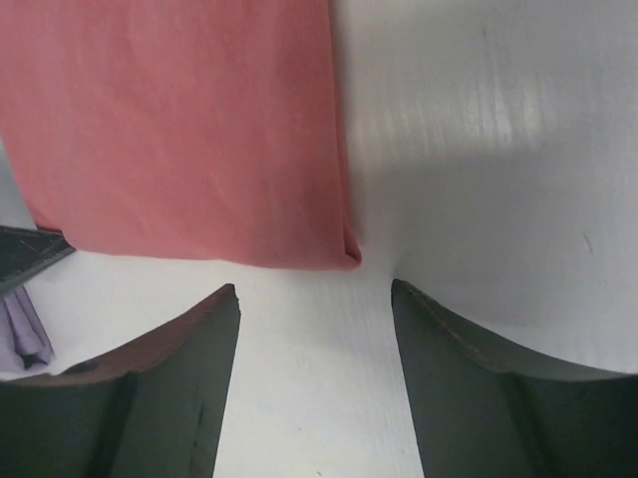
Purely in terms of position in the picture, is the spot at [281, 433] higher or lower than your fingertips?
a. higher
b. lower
b
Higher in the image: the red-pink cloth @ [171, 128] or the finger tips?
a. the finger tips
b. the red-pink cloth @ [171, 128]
b
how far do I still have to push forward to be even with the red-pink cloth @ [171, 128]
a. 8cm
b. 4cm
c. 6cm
a
